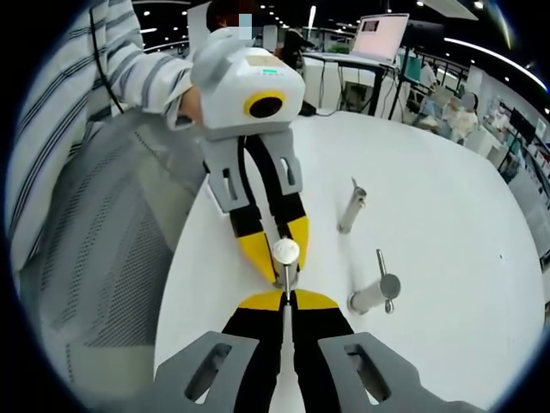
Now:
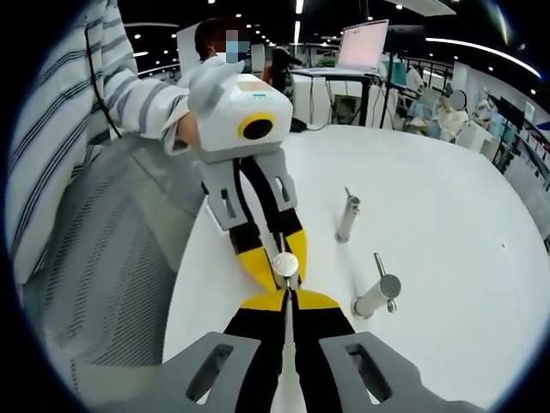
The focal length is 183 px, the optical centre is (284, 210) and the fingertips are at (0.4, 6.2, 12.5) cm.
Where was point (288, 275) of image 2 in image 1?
[287, 263]
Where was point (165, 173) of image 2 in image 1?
[167, 149]
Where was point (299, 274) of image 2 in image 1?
[298, 262]
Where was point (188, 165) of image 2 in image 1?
[190, 142]
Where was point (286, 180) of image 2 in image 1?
[292, 162]
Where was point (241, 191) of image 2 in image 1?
[244, 171]
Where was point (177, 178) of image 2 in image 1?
[179, 155]
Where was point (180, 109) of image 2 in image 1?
[185, 83]
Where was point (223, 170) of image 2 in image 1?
[227, 148]
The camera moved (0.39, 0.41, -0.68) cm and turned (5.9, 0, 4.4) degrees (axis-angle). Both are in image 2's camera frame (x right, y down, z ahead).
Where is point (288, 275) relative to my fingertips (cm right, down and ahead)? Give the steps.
Same point in image 1: (287, 263)
Lens distortion: too large to triangulate
Estimated depth ~ 12.2 cm
Right of the camera ~ 0.3 cm
Down from the camera ~ 4.6 cm
Offset = (right, down, depth) - fingertips = (0.3, 4.6, 12.2) - (0.4, 6.2, 12.5) = (-0.1, -1.6, -0.3) cm
Would closing now pinch that exact spot? maybe
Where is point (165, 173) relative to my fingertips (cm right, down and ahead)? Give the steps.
Same point in image 1: (167, 149)
Lens distortion: too large to triangulate
Estimated depth ~ 23.2 cm
Right of the camera ~ -18.1 cm
Down from the camera ~ -5.6 cm
Offset = (right, down, depth) - fingertips = (-18.1, -5.6, 23.2) - (0.4, 6.2, 12.5) = (-18.5, -11.8, 10.7) cm
Would closing now pinch that exact spot? no
